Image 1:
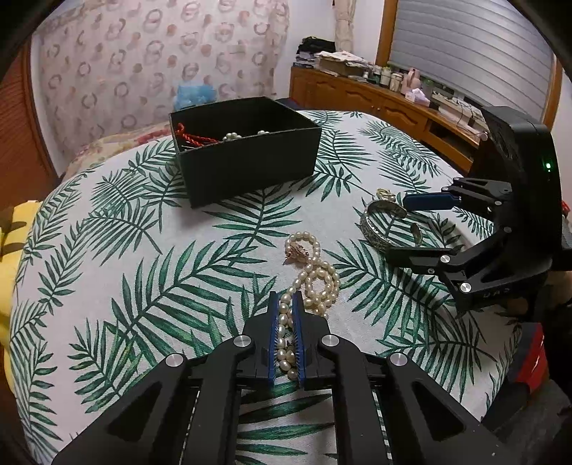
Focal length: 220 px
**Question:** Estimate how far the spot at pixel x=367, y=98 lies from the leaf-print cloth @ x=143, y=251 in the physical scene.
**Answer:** 1.637 metres

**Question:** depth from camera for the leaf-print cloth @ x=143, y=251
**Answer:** 0.147 metres

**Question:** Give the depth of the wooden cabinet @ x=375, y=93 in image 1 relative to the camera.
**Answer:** 1.148 metres

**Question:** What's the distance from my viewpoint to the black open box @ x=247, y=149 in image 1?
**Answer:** 0.161 metres

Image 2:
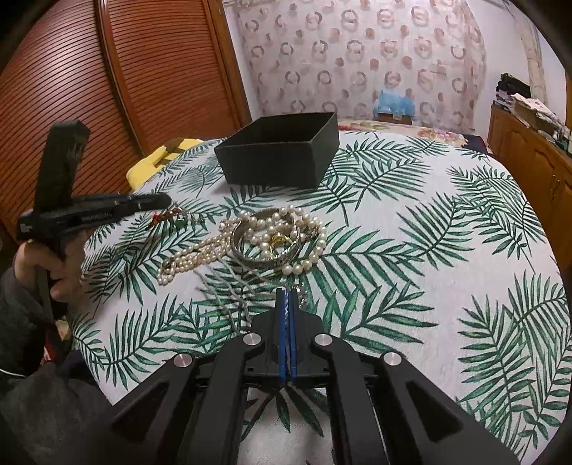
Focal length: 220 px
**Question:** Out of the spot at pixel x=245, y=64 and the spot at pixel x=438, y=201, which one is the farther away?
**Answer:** The spot at pixel x=245, y=64

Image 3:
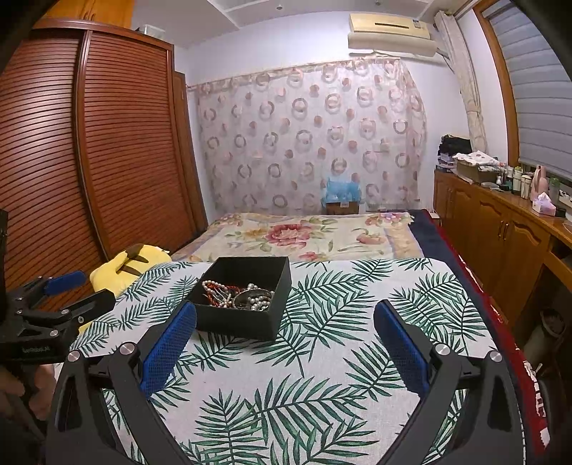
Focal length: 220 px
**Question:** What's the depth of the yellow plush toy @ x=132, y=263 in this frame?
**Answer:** 0.665 metres

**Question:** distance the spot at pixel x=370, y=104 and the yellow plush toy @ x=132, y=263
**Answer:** 2.143 metres

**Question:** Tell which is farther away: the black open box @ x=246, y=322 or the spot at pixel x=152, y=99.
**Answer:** The spot at pixel x=152, y=99

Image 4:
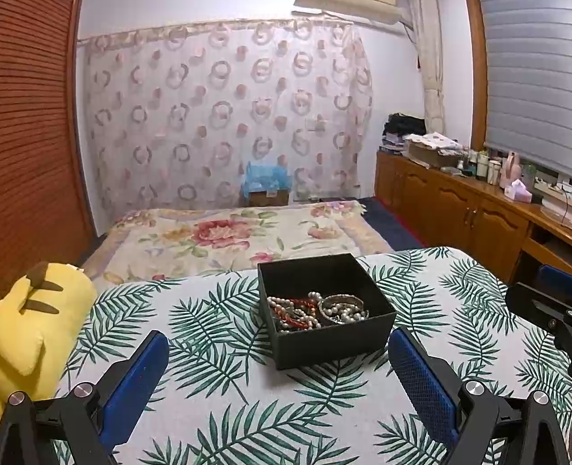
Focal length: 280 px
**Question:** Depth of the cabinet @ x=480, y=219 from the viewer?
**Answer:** 1.243 metres

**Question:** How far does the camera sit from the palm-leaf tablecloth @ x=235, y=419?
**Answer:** 0.202 metres

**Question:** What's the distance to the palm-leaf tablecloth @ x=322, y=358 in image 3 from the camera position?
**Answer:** 0.233 metres

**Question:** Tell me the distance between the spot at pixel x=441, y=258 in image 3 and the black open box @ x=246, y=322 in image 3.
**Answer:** 0.951 metres

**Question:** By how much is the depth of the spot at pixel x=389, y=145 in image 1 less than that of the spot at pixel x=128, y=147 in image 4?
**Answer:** 1.487 metres

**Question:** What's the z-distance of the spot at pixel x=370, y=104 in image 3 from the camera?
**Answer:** 1.649 metres

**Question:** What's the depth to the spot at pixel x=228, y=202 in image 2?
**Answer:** 0.255 metres

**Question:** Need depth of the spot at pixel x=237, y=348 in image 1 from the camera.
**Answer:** 0.074 metres

